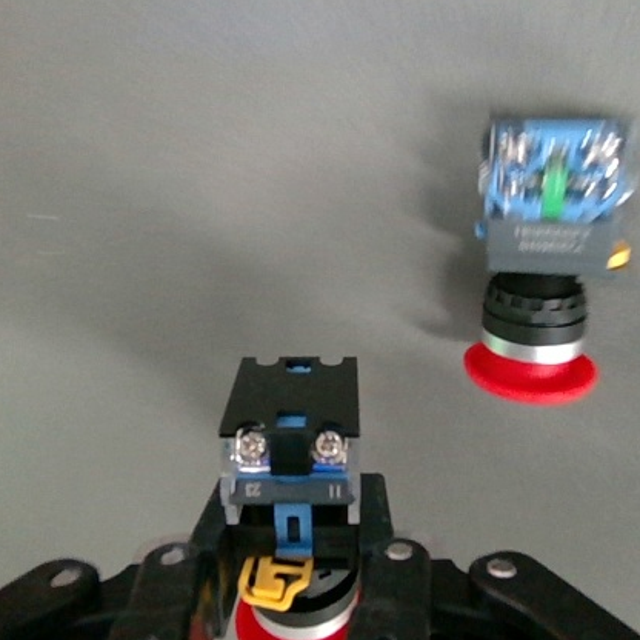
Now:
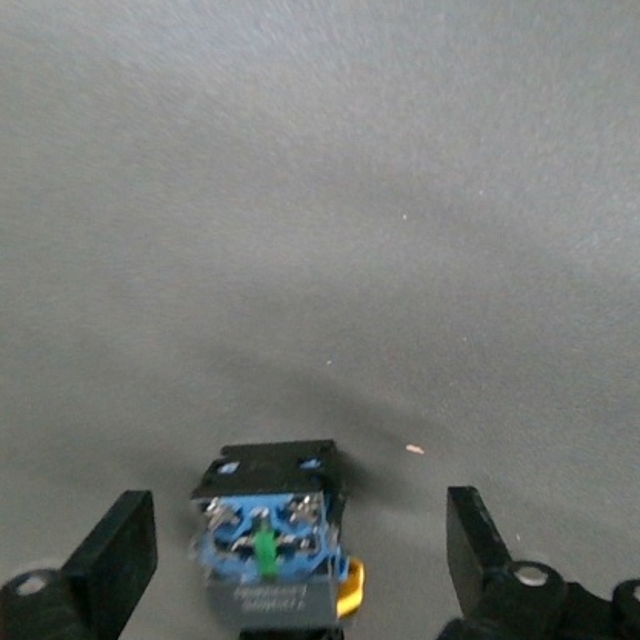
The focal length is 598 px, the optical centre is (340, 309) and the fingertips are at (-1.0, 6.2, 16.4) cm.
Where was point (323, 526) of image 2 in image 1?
[619, 173]
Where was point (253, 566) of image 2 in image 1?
[537, 206]
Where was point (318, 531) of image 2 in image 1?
[613, 177]
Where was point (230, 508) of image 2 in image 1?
[528, 141]
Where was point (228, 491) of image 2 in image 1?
[534, 116]
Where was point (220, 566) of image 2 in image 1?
[505, 203]
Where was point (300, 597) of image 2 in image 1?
[581, 240]
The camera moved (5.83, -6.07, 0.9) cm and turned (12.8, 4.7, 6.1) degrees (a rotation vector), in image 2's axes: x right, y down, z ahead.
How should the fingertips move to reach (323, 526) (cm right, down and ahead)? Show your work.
Same point in image 1: (619, 173)
Lens distortion: small
Corrected for the turn = (619, 173) rotated by (-12.8, -4.7, -6.1) degrees = (546, 286)
Disparity in y = 286 - 526 = -240 px
Pixels from centre = 286 - 309 = -23 px
Depth = (focal length × move down - pixels from centre × move ahead) / disparity = (598 × (-6.07) - (-23) × 0.9) / (-240) = (-3629.86 - (-20.7)) / (-240) = -3609.16 / (-240) = 15.0 cm
Right of the camera = (x - centre x) × depth / focal length = (323 - 340) × 15.0 / 598 = -0.4 cm
Down from the camera = (y - centre y) × depth / focal length = (526 - 309) × 15.0 / 598 = 5.4 cm
Offset = (right, down, depth) - fingertips = (-0.4, 5.4, 15.0) - (-1.0, 6.2, 16.4) = (0.6, -0.8, -1.4) cm
Would closing now pinch that exact spot? yes
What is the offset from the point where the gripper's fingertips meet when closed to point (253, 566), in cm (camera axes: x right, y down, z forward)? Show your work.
Same point in image 1: (537, 206)
Lens distortion: small
Corrected for the turn = (537, 206) rotated by (-12.8, -4.7, -6.1) degrees = (477, 324)
Disparity in y = 324 - 566 = -242 px
Pixels from centre = 324 - 309 = 15 px
Depth = (focal length × move down - pixels from centre × move ahead) / disparity = (598 × (-6.07) - 15 × 0.9) / (-242) = (-3629.86 - 13.5) / (-242) = -3643.36 / (-242) = 15.1 cm
Right of the camera = (x - centre x) × depth / focal length = (253 - 340) × 15.1 / 598 = -2.2 cm
Down from the camera = (y - centre y) × depth / focal length = (566 - 309) × 15.1 / 598 = 6.5 cm
Offset = (right, down, depth) - fingertips = (-2.2, 6.5, 15.1) - (-1.0, 6.2, 16.4) = (-1.2, 0.3, -1.3) cm
Would closing now pinch that exact spot? yes
